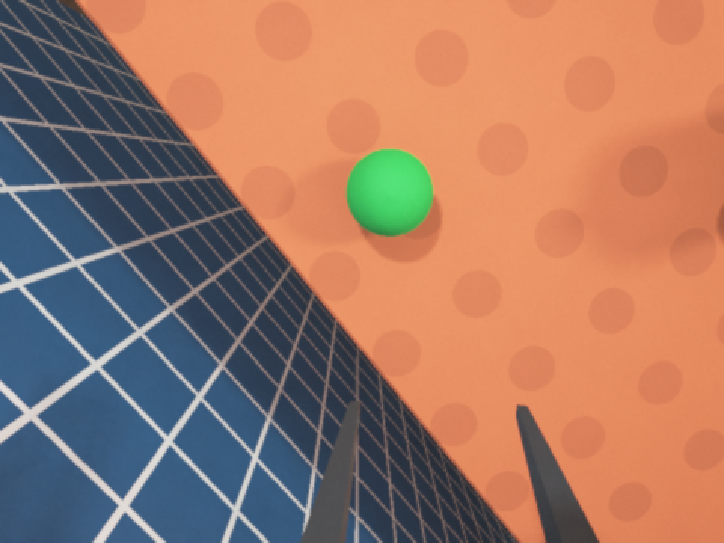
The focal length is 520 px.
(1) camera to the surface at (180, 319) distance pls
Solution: 40.3 cm
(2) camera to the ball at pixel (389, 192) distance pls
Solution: 23.3 cm
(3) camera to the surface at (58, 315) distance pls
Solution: 29.0 cm
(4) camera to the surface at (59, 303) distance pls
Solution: 29.8 cm
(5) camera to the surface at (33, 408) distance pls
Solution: 23.8 cm
